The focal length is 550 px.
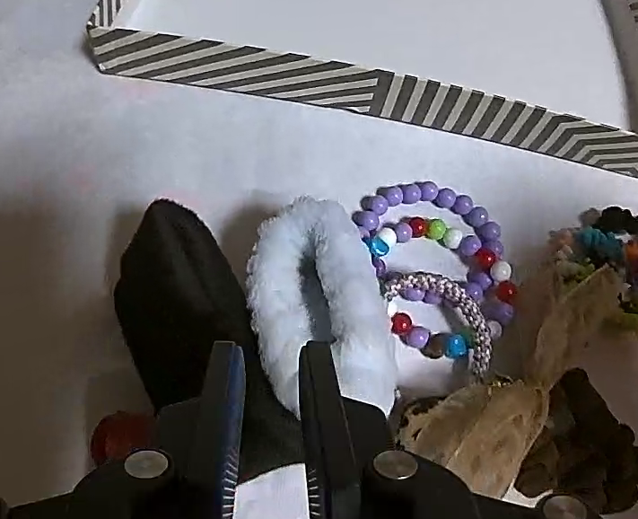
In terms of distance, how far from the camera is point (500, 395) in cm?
19.7

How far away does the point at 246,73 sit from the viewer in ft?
0.838

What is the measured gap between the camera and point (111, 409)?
20.9 cm

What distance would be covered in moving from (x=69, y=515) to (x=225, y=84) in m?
0.237

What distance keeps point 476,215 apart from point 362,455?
0.188 metres

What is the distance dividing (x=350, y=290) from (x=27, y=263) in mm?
149

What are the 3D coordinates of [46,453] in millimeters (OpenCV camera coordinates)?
(-110, 83, 198)

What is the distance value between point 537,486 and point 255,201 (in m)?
0.177

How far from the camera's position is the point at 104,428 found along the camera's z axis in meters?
0.175

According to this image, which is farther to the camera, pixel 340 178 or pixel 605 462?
pixel 340 178

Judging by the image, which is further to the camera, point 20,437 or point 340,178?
point 340,178

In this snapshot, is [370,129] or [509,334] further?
[370,129]

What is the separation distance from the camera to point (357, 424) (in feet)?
0.309

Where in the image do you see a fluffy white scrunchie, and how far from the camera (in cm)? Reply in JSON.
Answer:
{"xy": [319, 297], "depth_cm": 19.5}

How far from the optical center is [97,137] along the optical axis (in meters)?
0.255

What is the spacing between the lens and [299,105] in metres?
0.273

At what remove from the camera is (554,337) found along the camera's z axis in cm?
20.8

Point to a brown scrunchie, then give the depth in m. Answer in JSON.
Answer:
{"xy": [579, 441], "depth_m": 0.210}

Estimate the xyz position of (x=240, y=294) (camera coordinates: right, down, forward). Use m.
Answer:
(-0.027, 0.012, 0.194)
